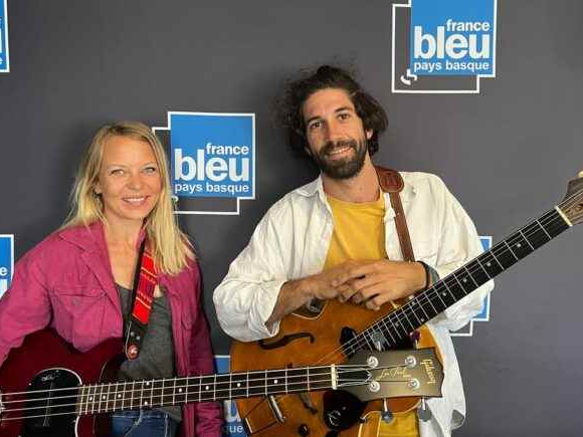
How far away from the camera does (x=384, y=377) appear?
1.41 meters

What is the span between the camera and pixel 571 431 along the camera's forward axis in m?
2.07

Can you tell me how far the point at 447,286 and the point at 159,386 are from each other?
81cm

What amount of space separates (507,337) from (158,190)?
1.31 meters

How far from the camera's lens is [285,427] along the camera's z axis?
5.23 feet

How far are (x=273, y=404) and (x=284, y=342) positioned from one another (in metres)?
0.17

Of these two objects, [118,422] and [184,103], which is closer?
[118,422]

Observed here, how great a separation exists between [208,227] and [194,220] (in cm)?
6

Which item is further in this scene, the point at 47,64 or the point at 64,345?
the point at 47,64

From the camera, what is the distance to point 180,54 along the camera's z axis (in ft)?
6.46

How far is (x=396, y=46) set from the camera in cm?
198

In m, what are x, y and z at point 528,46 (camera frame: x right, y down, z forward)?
(0.81, -0.59, 1.98)

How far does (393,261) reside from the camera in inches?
62.1

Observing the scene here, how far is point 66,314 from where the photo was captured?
1633 millimetres

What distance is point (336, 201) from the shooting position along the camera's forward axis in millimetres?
1769

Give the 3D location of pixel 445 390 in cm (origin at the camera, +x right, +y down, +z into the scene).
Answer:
(46, 51, 170)

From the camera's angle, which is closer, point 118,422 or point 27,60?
point 118,422

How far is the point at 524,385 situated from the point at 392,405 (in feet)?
2.84

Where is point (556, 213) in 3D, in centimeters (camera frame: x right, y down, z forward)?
(65, -1, 142)

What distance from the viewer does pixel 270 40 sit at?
6.47 feet

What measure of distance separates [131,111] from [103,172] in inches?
14.6
